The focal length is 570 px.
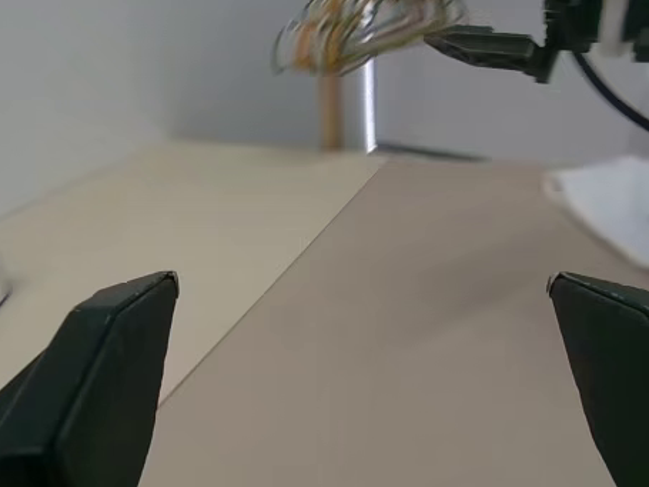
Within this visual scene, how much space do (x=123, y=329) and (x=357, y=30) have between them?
71.6 cm

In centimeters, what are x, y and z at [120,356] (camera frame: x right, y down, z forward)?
(-2.7, 1.5, 7.3)

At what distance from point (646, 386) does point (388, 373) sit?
293mm

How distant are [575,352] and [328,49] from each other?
656 millimetres

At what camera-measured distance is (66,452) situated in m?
0.059

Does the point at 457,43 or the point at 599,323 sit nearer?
the point at 599,323

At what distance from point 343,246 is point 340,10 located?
1.159 feet

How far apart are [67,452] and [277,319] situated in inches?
14.66

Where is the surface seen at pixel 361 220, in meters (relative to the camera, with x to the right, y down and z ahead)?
(0.038, -0.024, 0.590)

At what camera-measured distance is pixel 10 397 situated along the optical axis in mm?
62

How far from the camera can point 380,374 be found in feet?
1.186

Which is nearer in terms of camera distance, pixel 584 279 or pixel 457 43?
pixel 584 279

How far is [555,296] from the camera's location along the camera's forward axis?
0.104 meters

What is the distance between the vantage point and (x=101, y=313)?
75 millimetres

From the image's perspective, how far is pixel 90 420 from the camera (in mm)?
64

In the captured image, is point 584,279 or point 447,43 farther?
point 447,43

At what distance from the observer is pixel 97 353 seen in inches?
2.67

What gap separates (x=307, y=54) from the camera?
707 millimetres

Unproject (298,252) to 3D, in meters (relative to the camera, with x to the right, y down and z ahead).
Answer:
(-0.024, 0.008, 0.530)

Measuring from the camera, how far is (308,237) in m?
0.558

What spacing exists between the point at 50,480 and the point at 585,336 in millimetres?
81
